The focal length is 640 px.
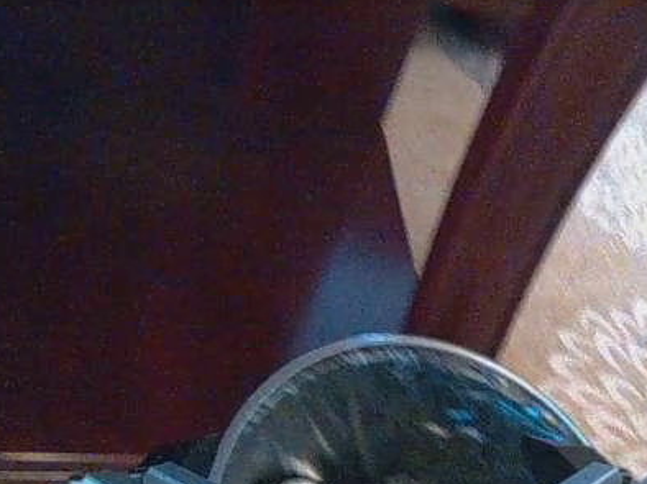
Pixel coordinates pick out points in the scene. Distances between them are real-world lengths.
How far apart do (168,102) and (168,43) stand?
62mm

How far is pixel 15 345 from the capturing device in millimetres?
506

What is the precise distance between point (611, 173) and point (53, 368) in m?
0.879

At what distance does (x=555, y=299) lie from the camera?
0.795 metres

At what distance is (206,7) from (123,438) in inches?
16.74

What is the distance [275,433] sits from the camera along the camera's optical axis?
1.149ft

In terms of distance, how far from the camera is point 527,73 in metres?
0.331

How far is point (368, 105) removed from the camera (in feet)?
2.481

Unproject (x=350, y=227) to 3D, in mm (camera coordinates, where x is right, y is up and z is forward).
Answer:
(29, 15, 686)

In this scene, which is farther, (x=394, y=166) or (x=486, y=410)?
(x=394, y=166)

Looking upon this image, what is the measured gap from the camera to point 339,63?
0.716 metres

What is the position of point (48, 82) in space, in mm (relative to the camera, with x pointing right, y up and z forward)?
(-287, 165, 693)

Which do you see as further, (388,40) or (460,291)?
(388,40)

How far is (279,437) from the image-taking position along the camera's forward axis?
1.186 feet

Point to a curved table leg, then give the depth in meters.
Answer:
[560, 115], 0.344 meters

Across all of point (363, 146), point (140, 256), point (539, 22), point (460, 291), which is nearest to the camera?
point (539, 22)

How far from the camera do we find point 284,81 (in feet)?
2.376

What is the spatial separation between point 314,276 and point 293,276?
0.071 feet
